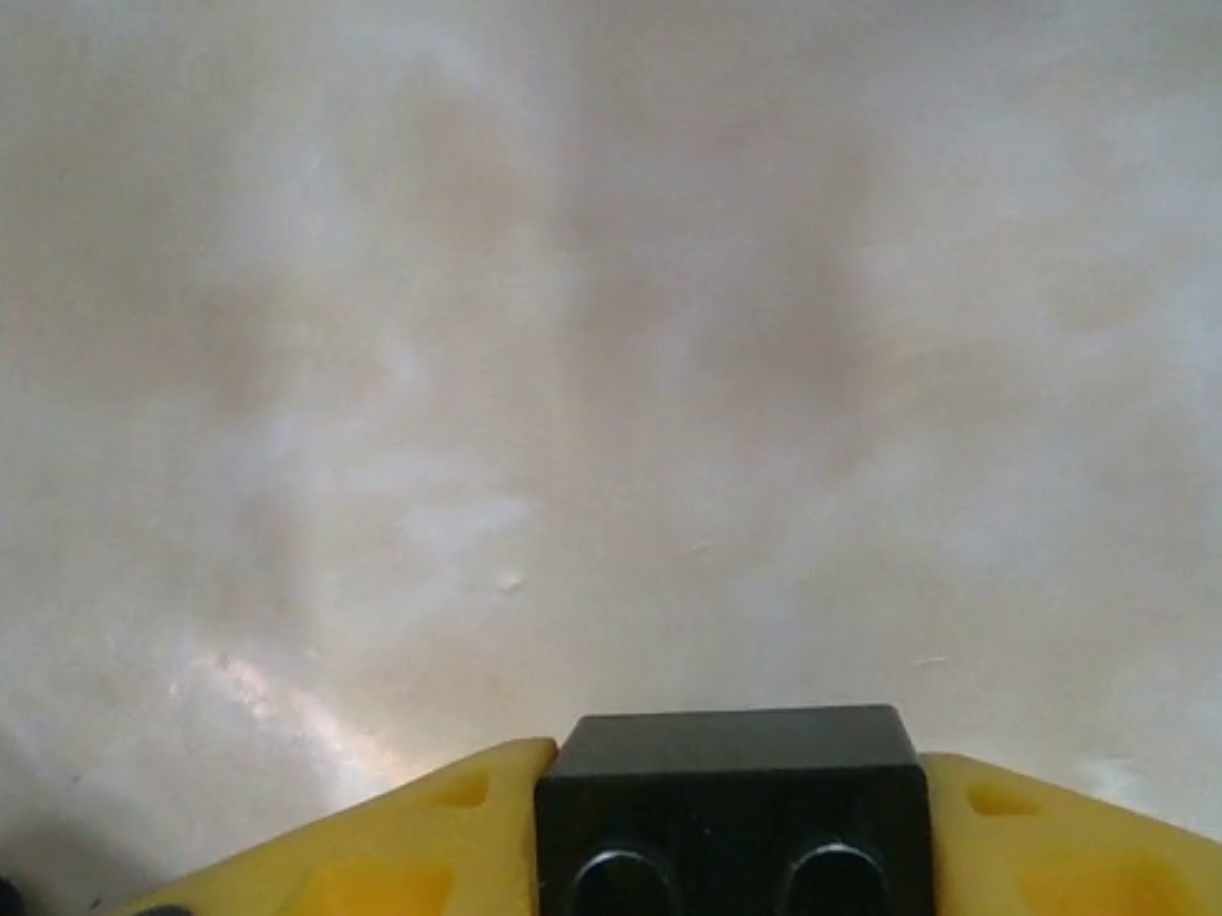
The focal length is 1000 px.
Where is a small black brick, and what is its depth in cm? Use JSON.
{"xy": [734, 856], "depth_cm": 7.6}
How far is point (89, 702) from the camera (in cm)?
12.4
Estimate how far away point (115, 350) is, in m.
0.12
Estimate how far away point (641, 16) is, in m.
0.12
